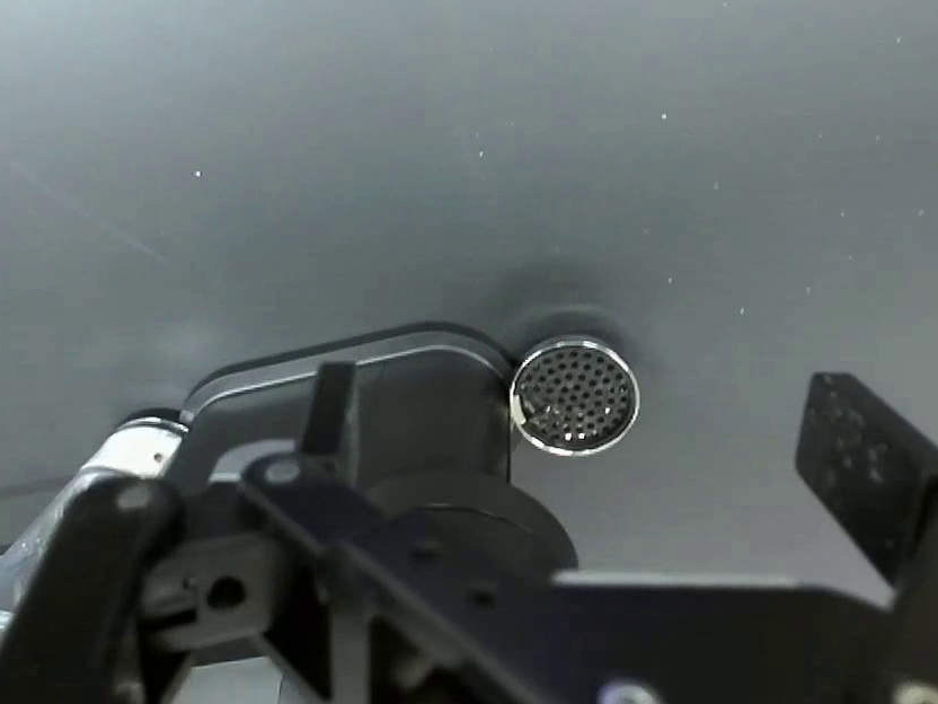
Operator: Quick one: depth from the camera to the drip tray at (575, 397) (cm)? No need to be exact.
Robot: 58 cm
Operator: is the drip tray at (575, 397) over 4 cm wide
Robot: yes
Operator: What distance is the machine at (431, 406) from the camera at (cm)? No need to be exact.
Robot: 54 cm
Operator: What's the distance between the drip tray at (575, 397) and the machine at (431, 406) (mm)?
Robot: 108 mm
